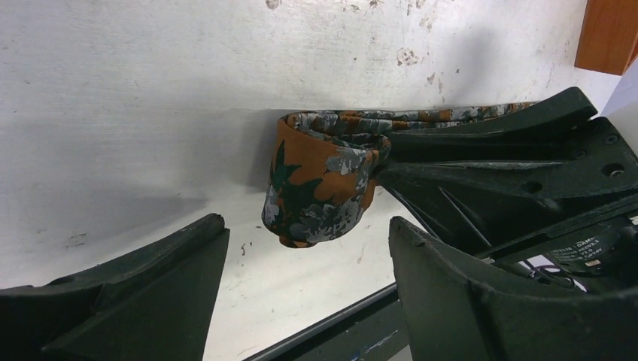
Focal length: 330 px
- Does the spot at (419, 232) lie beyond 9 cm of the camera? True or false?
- True
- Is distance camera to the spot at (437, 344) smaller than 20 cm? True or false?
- True
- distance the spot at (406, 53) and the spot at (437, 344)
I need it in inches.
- It comes to 6.7 in.
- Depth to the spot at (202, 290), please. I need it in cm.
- 11.8 cm or so.
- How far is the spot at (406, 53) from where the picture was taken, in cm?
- The camera is 20.1 cm from the spot at (406, 53).
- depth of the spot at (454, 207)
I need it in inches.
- Depth: 7.6 in.
